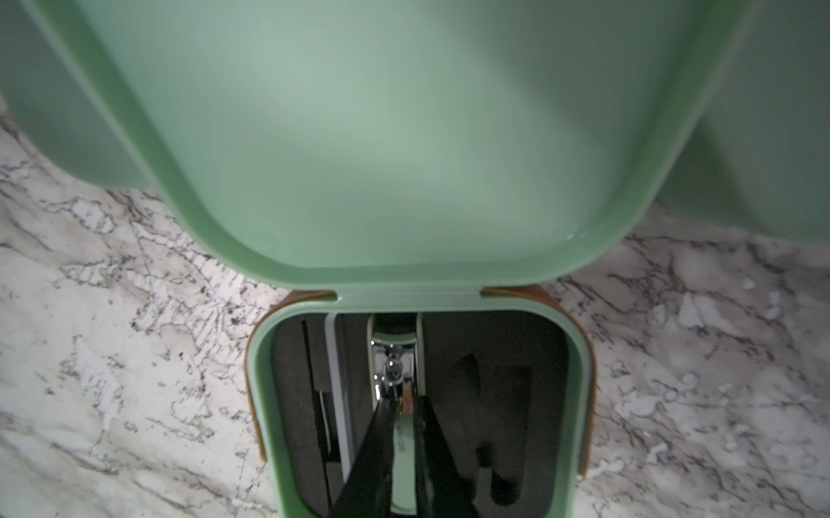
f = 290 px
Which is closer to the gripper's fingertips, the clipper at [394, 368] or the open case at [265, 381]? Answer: The clipper
